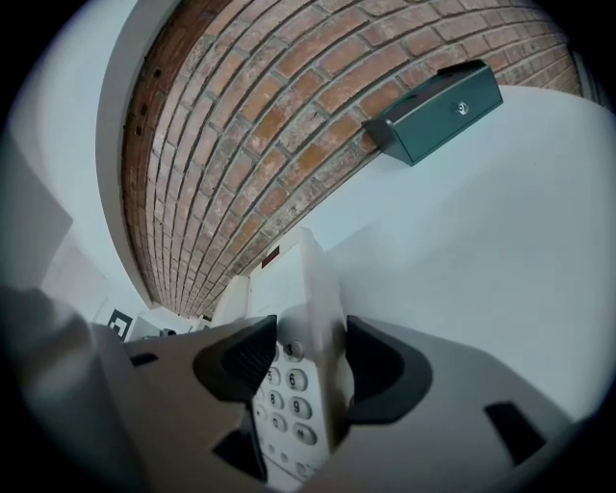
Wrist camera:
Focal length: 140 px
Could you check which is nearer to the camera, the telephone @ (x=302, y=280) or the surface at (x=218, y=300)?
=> The telephone @ (x=302, y=280).
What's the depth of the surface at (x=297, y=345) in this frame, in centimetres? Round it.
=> 8 centimetres.
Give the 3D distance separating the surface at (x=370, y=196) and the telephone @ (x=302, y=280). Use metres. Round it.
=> 0.20 metres.
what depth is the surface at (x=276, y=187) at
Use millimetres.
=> 364 millimetres.
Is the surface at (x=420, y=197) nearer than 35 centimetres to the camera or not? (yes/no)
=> Yes.
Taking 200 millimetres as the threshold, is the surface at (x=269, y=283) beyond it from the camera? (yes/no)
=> No.
